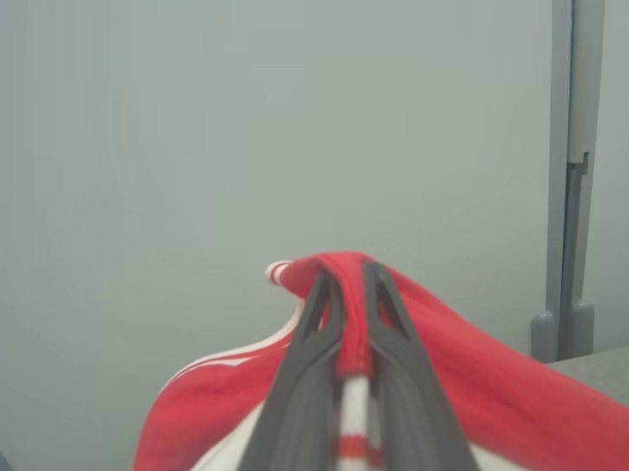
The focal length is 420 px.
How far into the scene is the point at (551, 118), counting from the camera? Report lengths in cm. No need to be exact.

It's about 57 cm away.

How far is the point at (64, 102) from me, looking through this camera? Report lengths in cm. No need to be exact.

It's 53 cm away.

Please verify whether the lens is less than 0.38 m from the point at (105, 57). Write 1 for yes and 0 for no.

0

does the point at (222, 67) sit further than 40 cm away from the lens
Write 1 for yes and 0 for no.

1

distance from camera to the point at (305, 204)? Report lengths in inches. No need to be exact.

Looks like 23 in.

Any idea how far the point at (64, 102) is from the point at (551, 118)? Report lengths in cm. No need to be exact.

approx 63 cm

